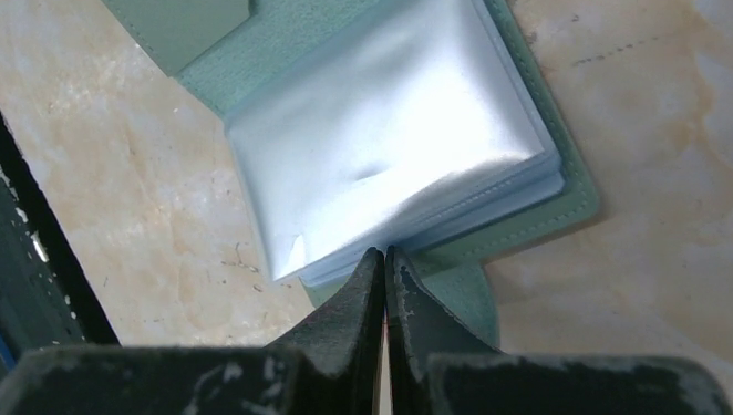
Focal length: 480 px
1. How much farther off is the surface at column 41, row 278 than the surface at column 368, row 210?
approximately 4 inches
2. How much farther off is the surface at column 336, row 58 than the surface at column 560, row 390?
approximately 4 inches
3. How much farther off is the surface at column 280, row 26 than the surface at column 670, row 173?
approximately 1 inch
4. dist the surface at column 670, row 173 to the surface at column 336, row 58?
approximately 4 inches
5. Judge whether the surface at column 354, row 248 lies more than 2 inches away from the camera.
yes
